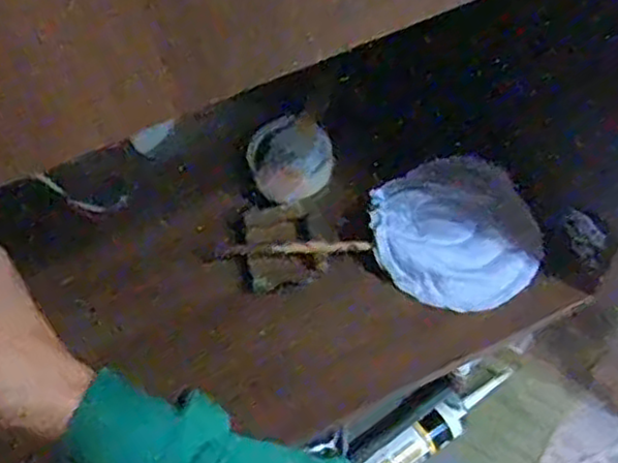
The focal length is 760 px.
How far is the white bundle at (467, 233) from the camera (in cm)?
72.1
